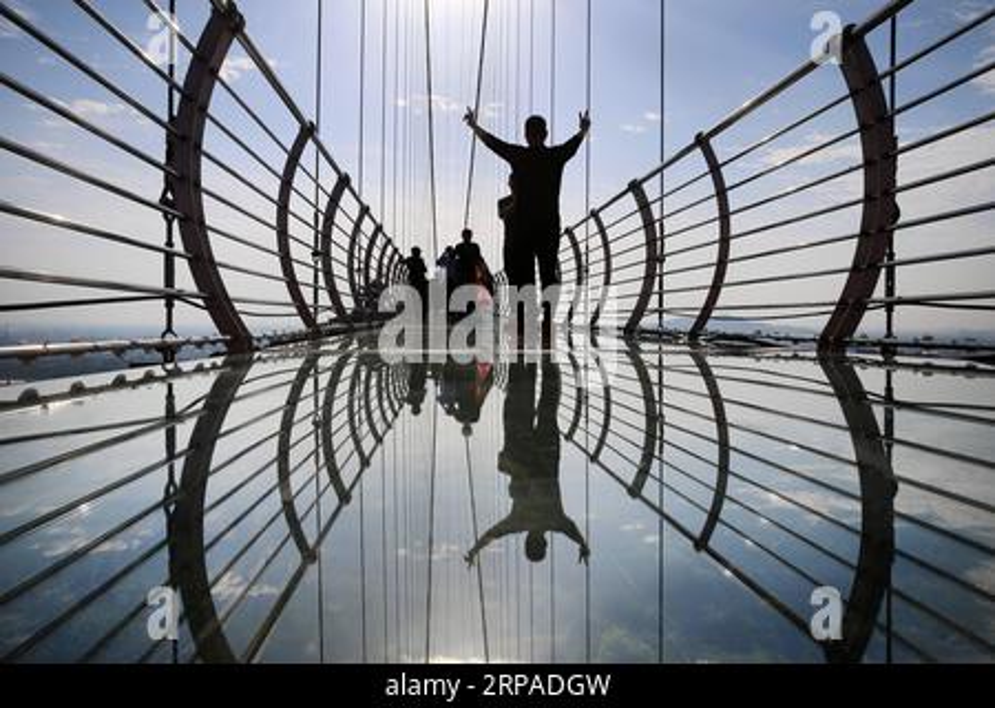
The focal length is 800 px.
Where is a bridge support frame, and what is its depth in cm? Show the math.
Pixel: (874, 189)
Endpoints: (843, 346), (863, 38)
Size in pixels = sqrt((863 - 843)^2 + (346 - 38)^2) = 309 px
True size ≈ 144.1 cm
Distance = focal length * true size / size in pixels = 800 * 144.1 / 309 = 373.1 cm
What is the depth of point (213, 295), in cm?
384.6
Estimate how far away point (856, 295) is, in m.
3.989
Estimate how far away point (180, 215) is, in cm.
356.9
